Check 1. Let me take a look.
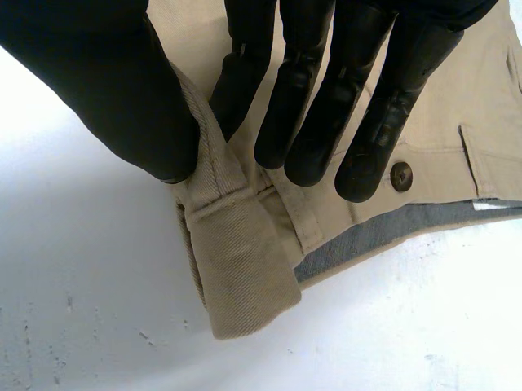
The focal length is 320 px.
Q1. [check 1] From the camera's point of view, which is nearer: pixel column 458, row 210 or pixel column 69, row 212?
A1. pixel column 69, row 212

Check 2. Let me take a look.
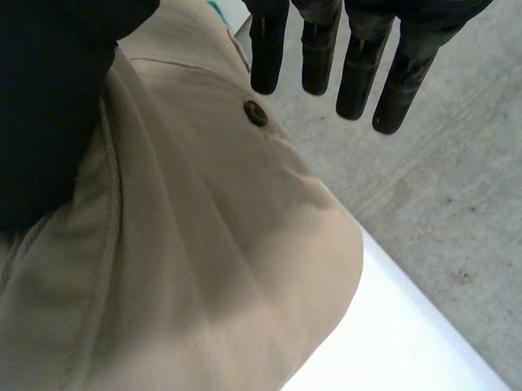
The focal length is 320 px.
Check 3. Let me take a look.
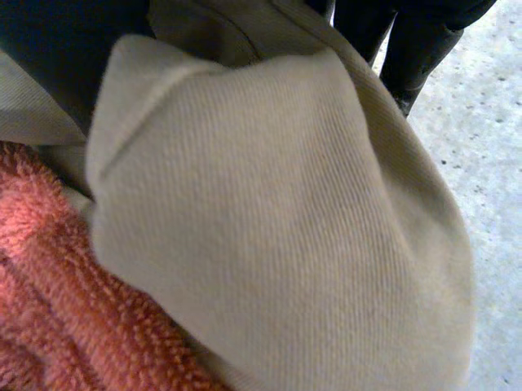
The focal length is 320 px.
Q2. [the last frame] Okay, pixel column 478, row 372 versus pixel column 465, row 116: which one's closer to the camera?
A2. pixel column 478, row 372

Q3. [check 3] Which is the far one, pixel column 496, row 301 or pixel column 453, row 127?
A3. pixel column 453, row 127

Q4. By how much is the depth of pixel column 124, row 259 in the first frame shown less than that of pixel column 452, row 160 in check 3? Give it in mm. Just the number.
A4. 357

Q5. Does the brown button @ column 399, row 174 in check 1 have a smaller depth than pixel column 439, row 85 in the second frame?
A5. yes

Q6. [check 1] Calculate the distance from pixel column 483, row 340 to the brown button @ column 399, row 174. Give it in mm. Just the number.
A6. 123

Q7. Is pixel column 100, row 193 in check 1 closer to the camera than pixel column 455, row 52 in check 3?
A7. yes

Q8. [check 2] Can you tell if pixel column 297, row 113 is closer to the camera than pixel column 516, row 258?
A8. no

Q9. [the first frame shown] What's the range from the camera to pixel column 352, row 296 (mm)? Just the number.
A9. 179

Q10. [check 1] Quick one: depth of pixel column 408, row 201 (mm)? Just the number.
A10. 217

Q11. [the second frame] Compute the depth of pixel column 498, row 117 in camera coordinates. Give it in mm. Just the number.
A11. 564

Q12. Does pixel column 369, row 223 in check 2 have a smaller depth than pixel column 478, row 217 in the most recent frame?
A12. no

